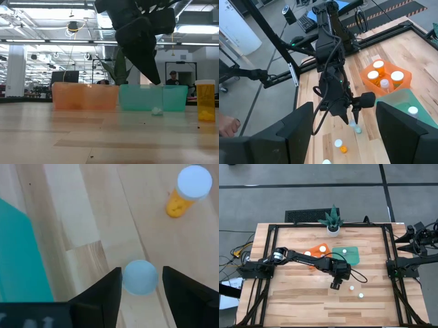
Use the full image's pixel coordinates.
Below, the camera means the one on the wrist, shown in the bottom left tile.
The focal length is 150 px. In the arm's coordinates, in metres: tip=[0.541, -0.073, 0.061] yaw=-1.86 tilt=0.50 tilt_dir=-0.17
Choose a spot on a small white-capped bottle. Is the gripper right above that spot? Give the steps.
Small white-capped bottle: at (139, 277)
Spot straight below the gripper: (141, 273)
Error right in the image: about -0.002 m
Error up in the image: about -0.003 m
Image right, in the arm's axes = (cos(yaw), sin(yaw)) = (cos(-1.86), sin(-1.86)) = (-0.285, -0.958)
Image up, in the arm's axes = (-sin(yaw), cos(yaw)) = (0.958, -0.285)
Move = error right * image right + error up * image up = -0.002 * (-0.285, -0.958) + (-0.003) * (0.958, -0.285) = (-0.002, 0.003) m
Goal = tip + move = (0.541, -0.073) + (-0.002, 0.003) = (0.539, -0.070) m
Distance to move = sqrt((-0.002)^2 + 0.003^2) = 0.004 m
Lined up (within 0.02 m)? 0.004 < 0.02, so yes
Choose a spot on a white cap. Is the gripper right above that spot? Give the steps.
White cap: at (191, 189)
Spot straight below the gripper: (141, 273)
Error right in the image: about 0.039 m
Error up in the image: about 0.064 m
Image right, in the arm's axes = (cos(yaw), sin(yaw)) = (cos(-1.86), sin(-1.86)) = (-0.285, -0.958)
Image up, in the arm's axes = (-sin(yaw), cos(yaw)) = (0.958, -0.285)
Move = error right * image right + error up * image up = 0.039 * (-0.285, -0.958) + 0.064 * (0.958, -0.285) = (0.050, -0.056) m
Goal = tip + move = (0.541, -0.073) + (0.050, -0.056) = (0.591, -0.129) m
Distance to move = sqrt(0.050^2 + (-0.056)^2) = 0.075 m
Lined up (within 0.02 m)? 0.075 >= 0.02, so no
